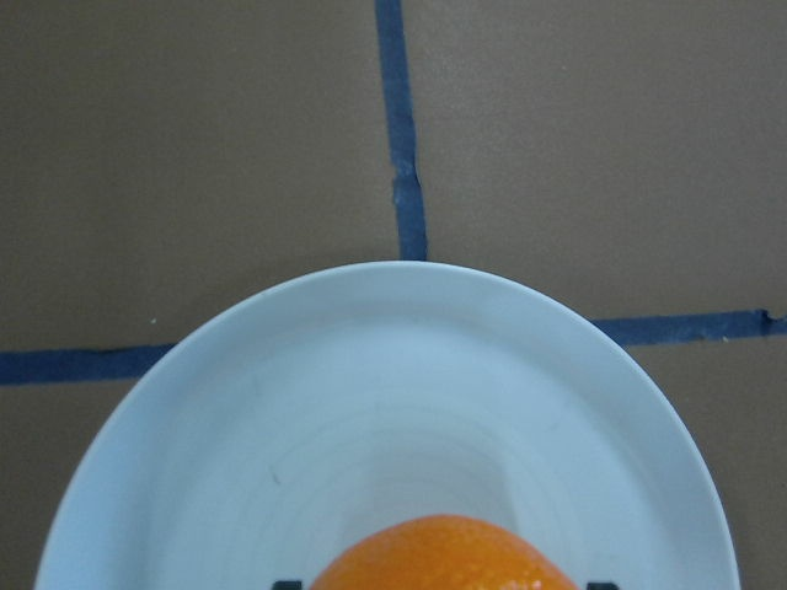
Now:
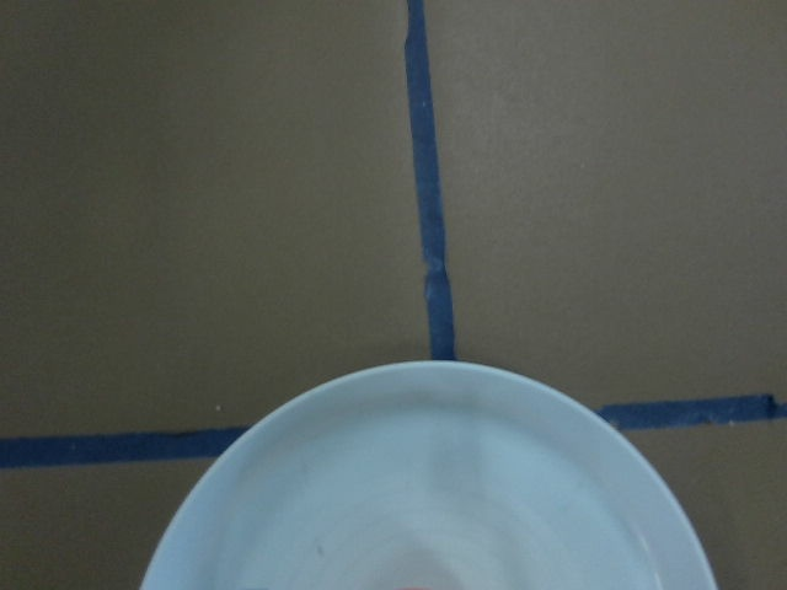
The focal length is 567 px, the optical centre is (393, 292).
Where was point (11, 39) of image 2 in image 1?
out of view
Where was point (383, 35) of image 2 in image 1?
out of view
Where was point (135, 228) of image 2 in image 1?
[54, 169]
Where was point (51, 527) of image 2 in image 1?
out of view
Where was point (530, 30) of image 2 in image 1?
out of view
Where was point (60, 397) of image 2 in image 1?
out of view
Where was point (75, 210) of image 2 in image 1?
out of view
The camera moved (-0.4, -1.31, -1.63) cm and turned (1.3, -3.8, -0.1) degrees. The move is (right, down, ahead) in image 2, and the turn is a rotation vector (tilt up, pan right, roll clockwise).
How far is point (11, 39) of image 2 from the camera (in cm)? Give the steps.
Same point in image 1: out of view, so can't triangulate
Depth ~ 23.1 cm
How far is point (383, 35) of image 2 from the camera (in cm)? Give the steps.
Same point in image 1: out of view, so can't triangulate
Depth ~ 24.3 cm
